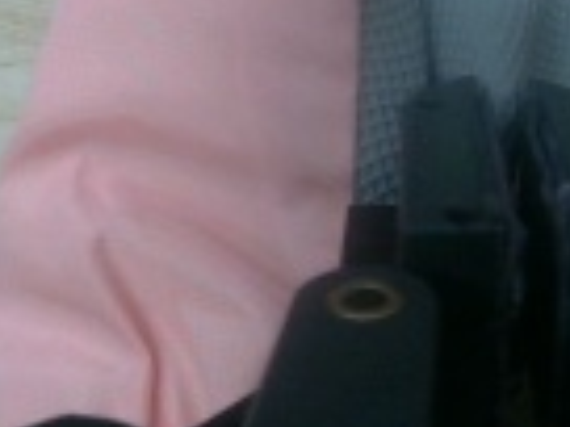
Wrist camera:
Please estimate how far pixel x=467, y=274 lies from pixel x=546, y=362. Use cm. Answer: 1.2
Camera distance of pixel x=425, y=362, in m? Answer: 0.066
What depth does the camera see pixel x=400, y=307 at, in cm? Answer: 7.2
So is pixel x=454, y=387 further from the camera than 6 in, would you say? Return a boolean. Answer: False
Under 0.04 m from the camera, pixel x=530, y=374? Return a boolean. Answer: False
